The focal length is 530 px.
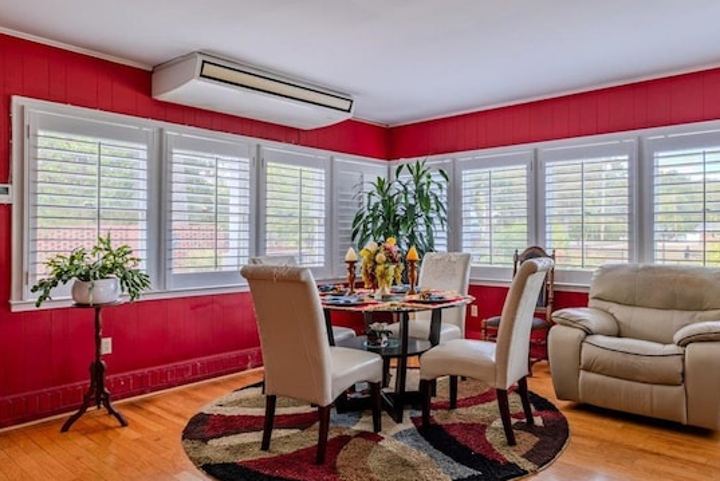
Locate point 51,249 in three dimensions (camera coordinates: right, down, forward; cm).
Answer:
(-208, 6, 367)

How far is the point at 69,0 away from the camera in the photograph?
303 cm

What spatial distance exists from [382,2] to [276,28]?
790 millimetres

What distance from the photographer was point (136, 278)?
359cm

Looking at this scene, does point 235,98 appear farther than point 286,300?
Yes

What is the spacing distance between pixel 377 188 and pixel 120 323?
280 cm

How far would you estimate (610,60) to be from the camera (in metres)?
3.95

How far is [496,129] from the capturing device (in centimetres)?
536

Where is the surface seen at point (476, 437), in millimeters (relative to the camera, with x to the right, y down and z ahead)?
(681, 1146, 3070)

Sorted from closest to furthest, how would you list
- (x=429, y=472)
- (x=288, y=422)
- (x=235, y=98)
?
1. (x=429, y=472)
2. (x=288, y=422)
3. (x=235, y=98)

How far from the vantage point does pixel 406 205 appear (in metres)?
5.53

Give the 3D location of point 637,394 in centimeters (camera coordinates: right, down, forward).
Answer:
(175, 97, 327)

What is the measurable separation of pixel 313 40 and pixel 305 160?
1816 mm

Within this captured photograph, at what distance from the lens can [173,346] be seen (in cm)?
434

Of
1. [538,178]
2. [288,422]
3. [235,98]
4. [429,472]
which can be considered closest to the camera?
[429,472]

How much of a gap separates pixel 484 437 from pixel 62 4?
3.48 meters

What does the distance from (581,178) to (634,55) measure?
1.23 metres

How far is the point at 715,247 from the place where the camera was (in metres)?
4.00

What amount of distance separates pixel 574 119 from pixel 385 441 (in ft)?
11.2

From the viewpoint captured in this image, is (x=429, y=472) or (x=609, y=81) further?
(x=609, y=81)

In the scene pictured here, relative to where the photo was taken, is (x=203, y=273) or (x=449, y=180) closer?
(x=203, y=273)

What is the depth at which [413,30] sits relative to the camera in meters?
3.38

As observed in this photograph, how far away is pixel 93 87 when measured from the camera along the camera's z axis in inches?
153
